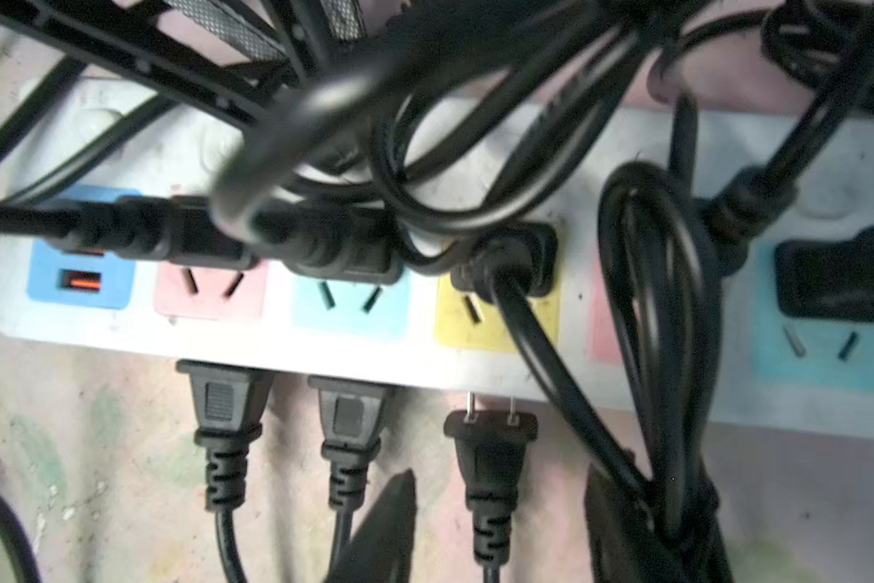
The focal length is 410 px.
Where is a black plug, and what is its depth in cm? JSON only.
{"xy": [231, 391], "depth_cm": 12.6}
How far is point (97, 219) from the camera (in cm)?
9.3
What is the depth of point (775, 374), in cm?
10.9
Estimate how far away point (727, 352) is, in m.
0.110
